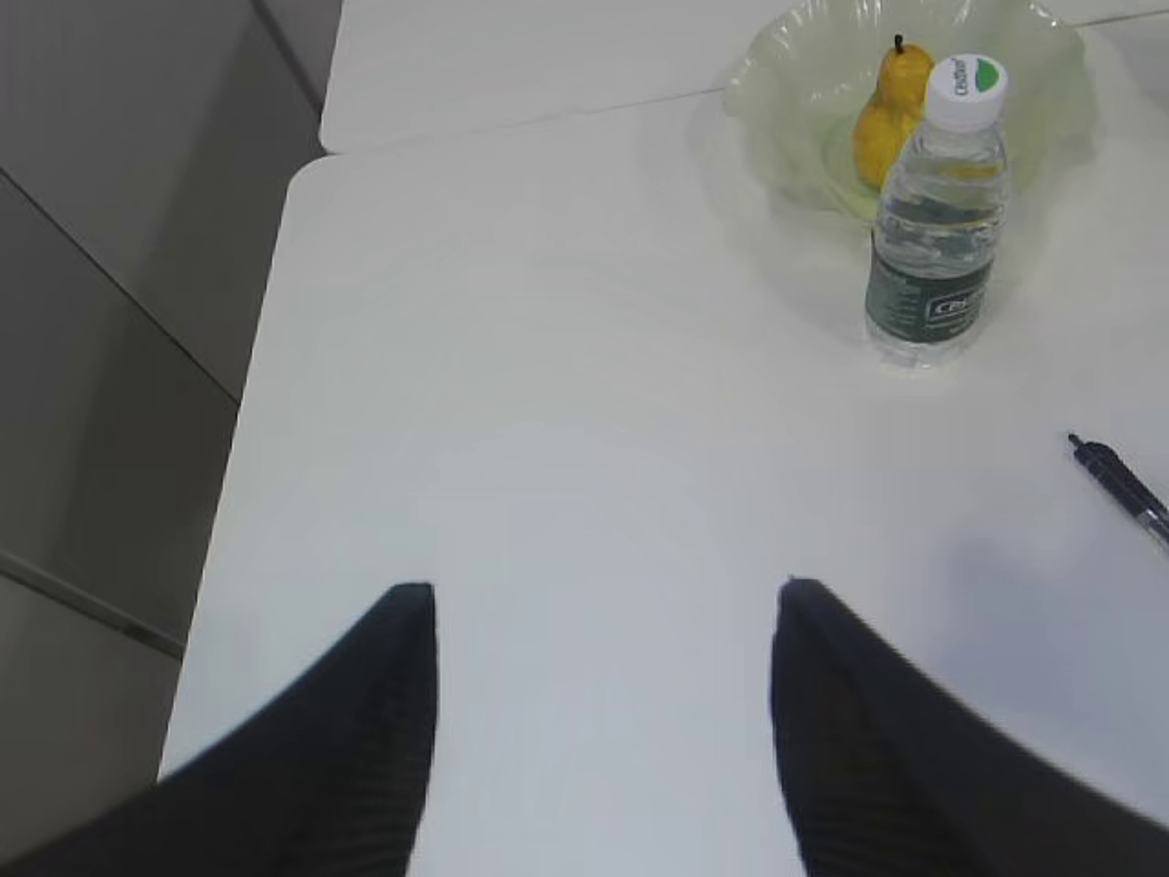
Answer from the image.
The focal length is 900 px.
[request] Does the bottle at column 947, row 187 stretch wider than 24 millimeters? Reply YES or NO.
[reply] YES
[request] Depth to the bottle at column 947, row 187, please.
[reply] 40.9 centimeters, roughly.
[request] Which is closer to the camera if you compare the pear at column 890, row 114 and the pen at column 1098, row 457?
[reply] the pen
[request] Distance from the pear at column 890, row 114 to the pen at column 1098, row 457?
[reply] Somewhere around 23.0 centimeters.
